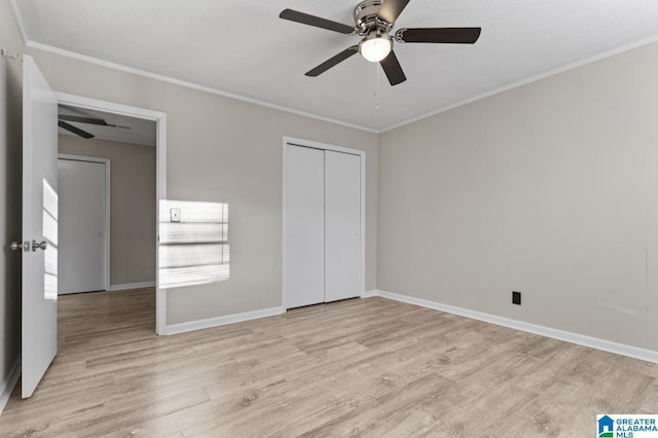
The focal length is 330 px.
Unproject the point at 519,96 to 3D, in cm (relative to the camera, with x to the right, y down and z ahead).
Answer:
(191, -123, 326)

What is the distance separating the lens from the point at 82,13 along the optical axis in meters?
2.23

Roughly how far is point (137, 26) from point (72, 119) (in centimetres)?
190

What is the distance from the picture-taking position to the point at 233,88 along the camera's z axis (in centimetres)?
343

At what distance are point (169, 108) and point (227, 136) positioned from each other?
61 centimetres

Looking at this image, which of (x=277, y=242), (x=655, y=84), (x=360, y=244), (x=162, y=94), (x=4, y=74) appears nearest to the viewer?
(x=4, y=74)

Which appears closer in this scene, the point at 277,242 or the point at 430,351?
the point at 430,351

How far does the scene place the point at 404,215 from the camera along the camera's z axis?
4.48 meters

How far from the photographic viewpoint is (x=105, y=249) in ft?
16.8

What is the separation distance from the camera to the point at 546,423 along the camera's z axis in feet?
5.67

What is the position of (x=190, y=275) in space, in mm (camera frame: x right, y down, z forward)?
(-1400, 567, 3295)

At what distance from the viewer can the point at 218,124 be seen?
3482 millimetres

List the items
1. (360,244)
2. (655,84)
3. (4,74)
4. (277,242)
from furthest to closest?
(360,244) → (277,242) → (655,84) → (4,74)

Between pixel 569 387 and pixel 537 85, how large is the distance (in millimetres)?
2622

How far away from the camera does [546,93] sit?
10.1ft

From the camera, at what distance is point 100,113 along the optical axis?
382 centimetres

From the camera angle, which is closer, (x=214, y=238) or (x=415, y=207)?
(x=214, y=238)

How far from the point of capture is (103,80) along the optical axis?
2891 mm

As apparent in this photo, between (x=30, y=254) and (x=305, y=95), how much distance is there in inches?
108

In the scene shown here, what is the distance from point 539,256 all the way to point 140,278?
18.7 ft

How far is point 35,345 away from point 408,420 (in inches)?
89.2

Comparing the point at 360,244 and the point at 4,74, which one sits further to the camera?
the point at 360,244

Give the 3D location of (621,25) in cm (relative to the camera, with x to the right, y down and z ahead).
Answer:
(208, -138, 232)
